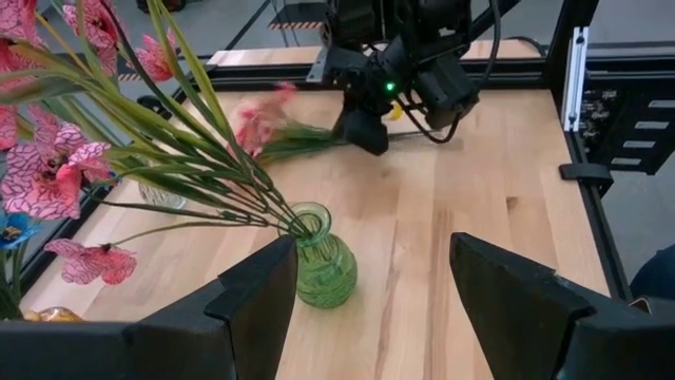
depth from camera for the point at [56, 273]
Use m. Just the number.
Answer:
0.483
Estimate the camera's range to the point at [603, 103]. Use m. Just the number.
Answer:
0.595
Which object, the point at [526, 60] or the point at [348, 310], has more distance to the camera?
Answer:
point at [526, 60]
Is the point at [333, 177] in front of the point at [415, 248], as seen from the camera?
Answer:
no
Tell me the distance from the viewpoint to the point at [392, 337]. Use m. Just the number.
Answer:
0.362
